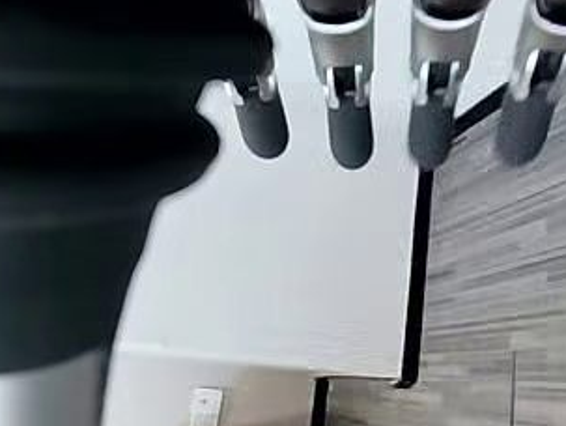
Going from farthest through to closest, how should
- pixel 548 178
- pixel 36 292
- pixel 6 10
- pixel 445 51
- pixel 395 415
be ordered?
pixel 395 415
pixel 548 178
pixel 445 51
pixel 36 292
pixel 6 10

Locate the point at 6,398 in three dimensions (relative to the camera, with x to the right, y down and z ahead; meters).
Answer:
(-0.039, 0.026, 0.086)

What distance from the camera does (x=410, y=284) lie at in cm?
138.1

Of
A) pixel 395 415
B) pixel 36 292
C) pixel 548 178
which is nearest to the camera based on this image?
pixel 36 292

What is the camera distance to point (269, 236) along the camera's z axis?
1313mm

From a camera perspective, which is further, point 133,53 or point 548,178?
point 548,178

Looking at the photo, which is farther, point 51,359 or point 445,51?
point 445,51

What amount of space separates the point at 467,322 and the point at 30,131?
3.825 ft

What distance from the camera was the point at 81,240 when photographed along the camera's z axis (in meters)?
0.07

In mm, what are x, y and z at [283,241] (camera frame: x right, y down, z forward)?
(2, 66, 1323)

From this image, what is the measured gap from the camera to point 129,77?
0.198ft

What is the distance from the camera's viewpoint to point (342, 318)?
1.34 m

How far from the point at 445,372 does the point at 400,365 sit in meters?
0.19

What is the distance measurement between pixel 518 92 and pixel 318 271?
3.906 feet

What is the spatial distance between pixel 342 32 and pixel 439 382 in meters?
1.15

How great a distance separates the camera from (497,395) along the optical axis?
1009 mm

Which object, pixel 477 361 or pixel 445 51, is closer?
pixel 445 51

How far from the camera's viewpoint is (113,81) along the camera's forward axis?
6.0 cm

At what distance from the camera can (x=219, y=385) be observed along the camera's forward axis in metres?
1.65

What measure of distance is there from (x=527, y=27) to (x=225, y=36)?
83mm

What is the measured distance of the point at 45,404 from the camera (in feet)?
0.29

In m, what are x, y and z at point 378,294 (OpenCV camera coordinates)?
(0.227, 0.194, 1.375)
